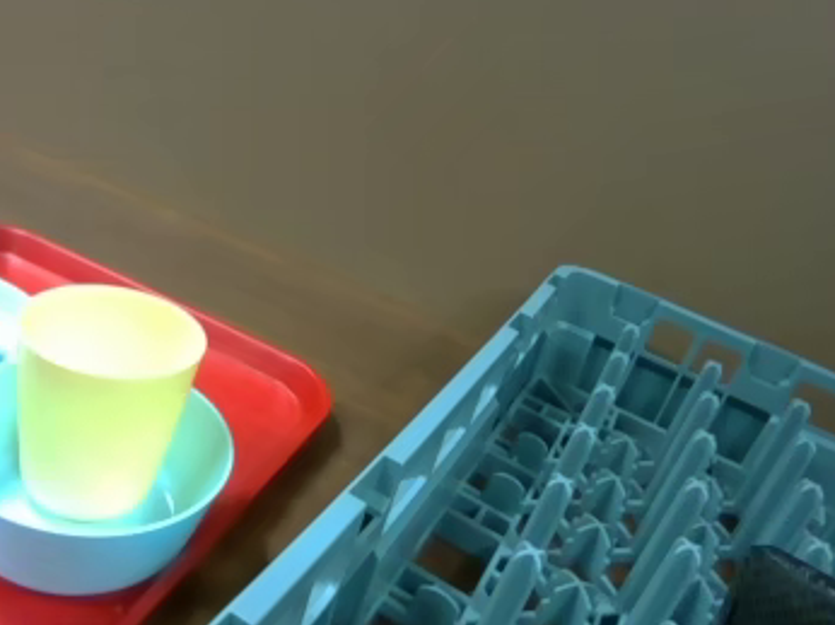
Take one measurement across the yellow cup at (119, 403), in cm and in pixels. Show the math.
Actual span ≈ 6.3 cm
Opposite edges: (21, 399), (182, 407)
Span in the image = √((182 − 21)² + (407 − 399)²) = 161 px
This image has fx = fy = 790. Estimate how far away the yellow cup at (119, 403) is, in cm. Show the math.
Distance from the camera = focal length × actual span ÷ span in the image = 790 × 6.3 ÷ 161 = 30.9 cm
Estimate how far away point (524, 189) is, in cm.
59.1
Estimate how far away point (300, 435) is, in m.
0.43
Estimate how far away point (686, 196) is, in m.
0.55
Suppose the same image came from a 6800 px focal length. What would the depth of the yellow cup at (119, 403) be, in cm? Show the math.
Distance from the camera = focal length × actual span ÷ span in the image = 6800 × 6.3 ÷ 161 = 266.1 cm
